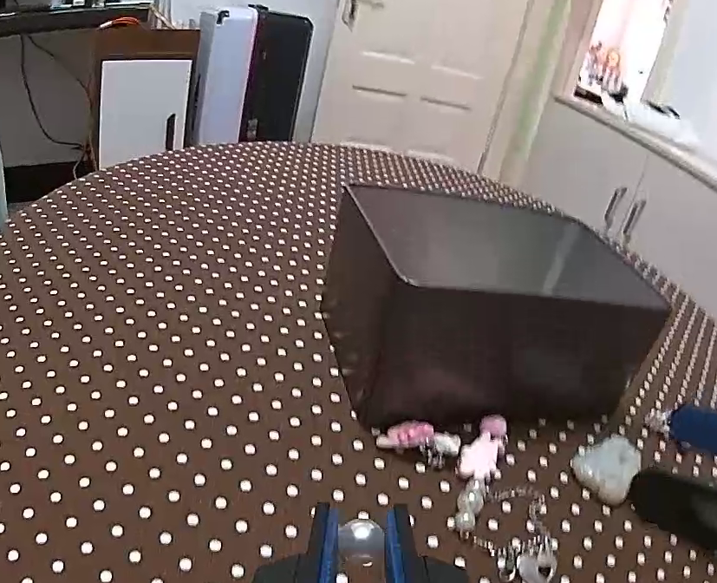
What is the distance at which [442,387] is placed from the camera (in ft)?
0.67

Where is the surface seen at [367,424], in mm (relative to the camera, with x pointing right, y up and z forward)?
(3, -53, 209)

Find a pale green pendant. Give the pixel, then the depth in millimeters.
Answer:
[604, 467], 204 millimeters

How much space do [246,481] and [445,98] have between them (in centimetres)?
232.4

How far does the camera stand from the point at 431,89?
7.277 ft

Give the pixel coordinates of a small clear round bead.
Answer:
(361, 543)

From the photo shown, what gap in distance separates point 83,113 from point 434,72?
1.46 metres

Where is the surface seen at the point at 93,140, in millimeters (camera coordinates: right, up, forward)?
(-790, 488, 1432)

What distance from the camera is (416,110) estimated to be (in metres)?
2.26

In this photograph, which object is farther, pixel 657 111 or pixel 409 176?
pixel 657 111

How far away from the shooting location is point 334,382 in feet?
0.75

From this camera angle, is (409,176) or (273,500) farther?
(409,176)

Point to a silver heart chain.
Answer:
(537, 561)

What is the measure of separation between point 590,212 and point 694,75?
2.405ft

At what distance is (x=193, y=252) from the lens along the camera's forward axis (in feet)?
0.99

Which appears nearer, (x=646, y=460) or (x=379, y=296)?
(x=379, y=296)

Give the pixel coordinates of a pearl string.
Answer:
[469,507]

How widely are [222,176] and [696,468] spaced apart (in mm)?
389

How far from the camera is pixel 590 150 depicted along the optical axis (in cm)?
122.5

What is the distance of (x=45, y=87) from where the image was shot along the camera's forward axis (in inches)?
68.92

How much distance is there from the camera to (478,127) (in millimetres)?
2379
